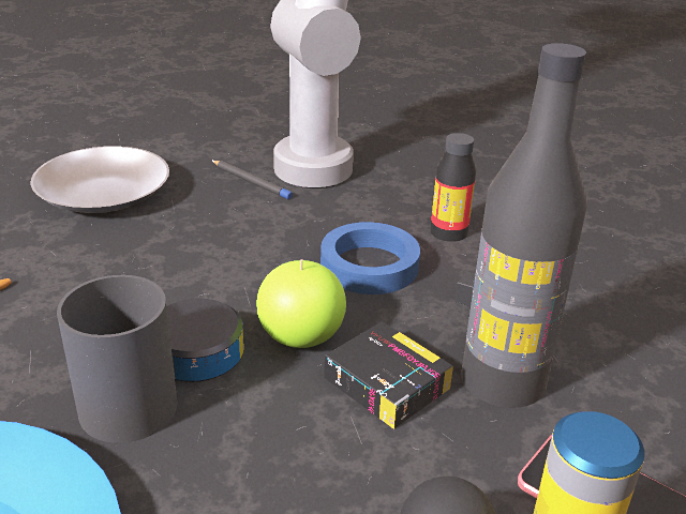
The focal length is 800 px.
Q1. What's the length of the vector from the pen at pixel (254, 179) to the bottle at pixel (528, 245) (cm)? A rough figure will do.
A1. 49 centimetres

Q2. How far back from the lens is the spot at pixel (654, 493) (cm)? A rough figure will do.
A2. 60 centimetres

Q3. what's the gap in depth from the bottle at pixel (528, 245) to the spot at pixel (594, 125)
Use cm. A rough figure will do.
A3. 61 centimetres

